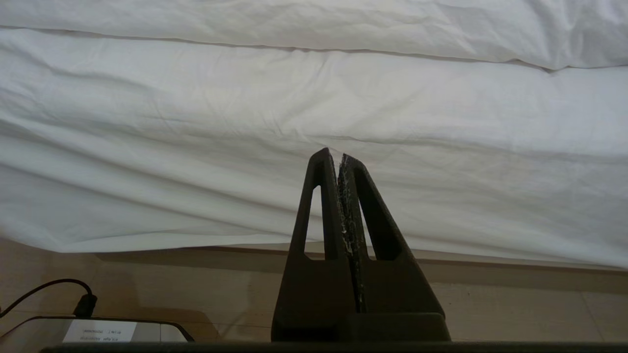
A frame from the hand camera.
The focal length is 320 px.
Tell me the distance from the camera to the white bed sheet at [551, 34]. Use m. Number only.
0.338

